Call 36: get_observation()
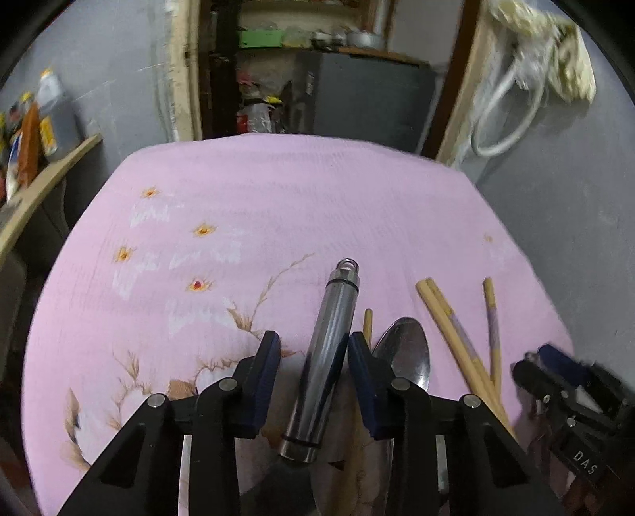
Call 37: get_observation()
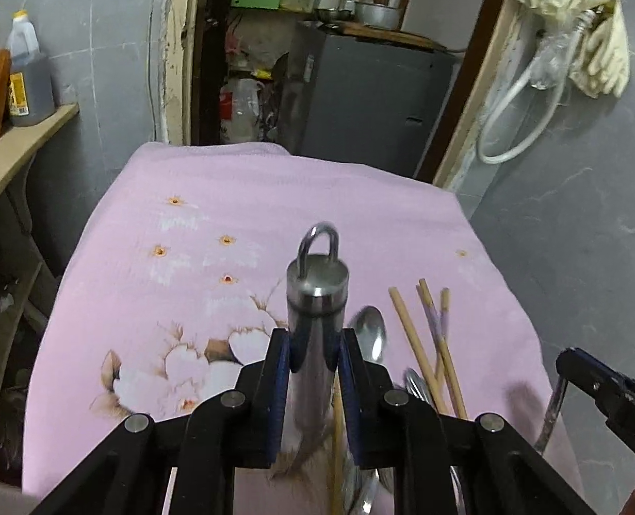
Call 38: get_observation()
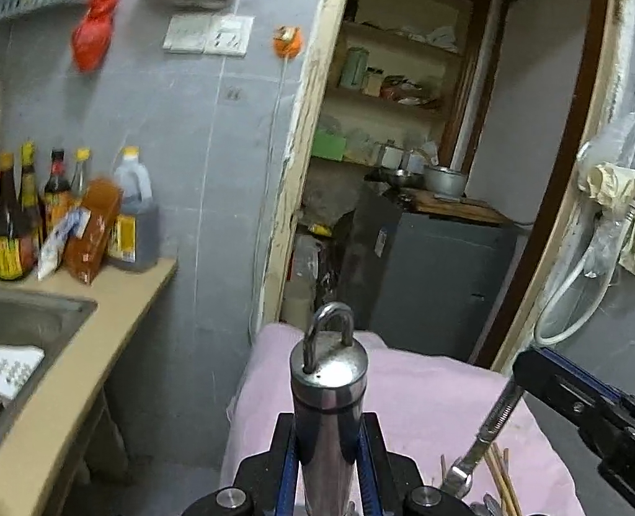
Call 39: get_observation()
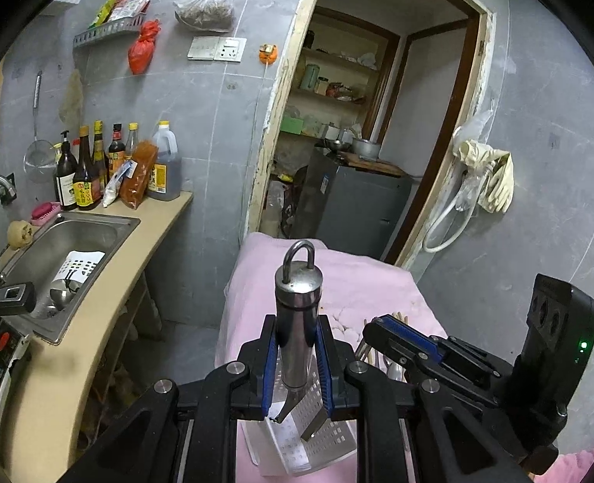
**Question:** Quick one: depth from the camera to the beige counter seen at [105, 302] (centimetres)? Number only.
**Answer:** 31.8

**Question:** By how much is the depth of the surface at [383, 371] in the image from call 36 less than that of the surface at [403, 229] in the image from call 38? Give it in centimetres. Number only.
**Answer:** 111.6

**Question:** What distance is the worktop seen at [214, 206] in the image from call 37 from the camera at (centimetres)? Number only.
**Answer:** 31.5

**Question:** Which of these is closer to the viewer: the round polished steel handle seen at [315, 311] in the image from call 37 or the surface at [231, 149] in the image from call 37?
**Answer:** round polished steel handle seen at [315, 311] in the image from call 37

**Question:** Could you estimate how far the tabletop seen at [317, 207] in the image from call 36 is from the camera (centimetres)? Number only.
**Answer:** 18.6

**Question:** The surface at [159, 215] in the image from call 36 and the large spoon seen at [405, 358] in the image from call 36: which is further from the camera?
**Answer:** surface at [159, 215] in the image from call 36

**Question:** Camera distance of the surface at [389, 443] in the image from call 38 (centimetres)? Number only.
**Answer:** 44.9

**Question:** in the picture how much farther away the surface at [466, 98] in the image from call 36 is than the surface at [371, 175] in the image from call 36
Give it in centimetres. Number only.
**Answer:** 19.2

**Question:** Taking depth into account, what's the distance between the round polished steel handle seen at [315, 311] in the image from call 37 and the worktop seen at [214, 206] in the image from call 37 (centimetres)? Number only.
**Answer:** 25.3

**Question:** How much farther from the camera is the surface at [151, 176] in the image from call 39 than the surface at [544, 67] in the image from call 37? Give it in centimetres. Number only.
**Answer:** 20.1

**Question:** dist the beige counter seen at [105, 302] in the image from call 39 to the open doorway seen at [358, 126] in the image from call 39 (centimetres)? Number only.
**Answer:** 201.3

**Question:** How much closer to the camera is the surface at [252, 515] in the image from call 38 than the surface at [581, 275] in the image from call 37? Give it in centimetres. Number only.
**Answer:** 42.9

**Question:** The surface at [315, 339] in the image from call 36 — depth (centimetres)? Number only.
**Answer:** 11.7

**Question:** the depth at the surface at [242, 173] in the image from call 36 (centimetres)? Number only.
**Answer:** 19.8

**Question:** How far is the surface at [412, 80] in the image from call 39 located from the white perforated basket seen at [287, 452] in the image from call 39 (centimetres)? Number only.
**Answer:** 198.7

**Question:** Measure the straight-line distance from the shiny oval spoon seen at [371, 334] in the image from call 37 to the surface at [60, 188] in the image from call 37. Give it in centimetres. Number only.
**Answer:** 81.4

